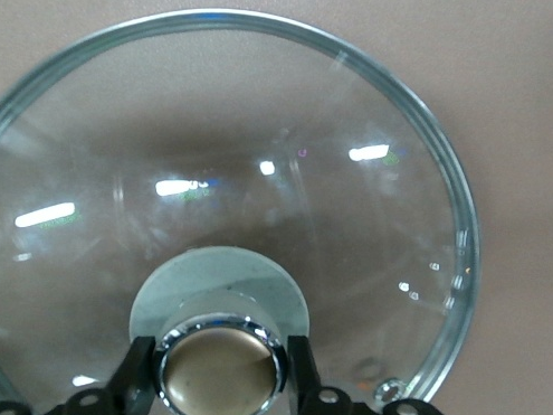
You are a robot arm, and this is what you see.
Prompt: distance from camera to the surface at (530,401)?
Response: 0.241 m

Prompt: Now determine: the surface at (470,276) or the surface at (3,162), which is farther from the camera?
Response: The surface at (470,276)

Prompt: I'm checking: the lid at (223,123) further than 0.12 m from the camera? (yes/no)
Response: Yes

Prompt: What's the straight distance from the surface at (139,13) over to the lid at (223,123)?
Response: 0.054 m

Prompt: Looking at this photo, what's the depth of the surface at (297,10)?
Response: 0.172 m

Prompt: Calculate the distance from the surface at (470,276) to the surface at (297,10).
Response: 0.141 m

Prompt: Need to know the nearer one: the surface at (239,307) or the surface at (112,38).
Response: The surface at (239,307)

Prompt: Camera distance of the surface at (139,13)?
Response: 0.165 m

